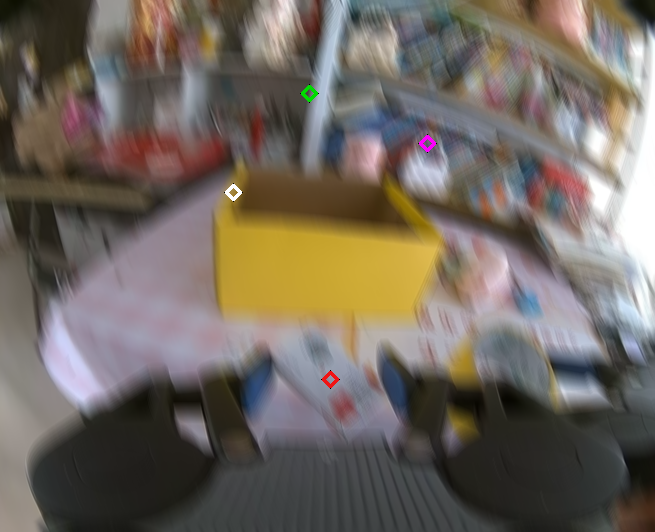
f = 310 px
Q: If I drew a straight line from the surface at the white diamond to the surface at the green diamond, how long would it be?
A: That's roughly 744 millimetres.
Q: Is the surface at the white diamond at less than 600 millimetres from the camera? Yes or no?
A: yes
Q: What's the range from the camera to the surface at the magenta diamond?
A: I'd say 707 millimetres.
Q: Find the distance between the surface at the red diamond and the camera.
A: The depth is 126 millimetres.
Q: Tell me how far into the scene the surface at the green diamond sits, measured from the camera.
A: About 861 millimetres from the camera.
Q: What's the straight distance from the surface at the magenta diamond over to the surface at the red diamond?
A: Somewhere around 752 millimetres.
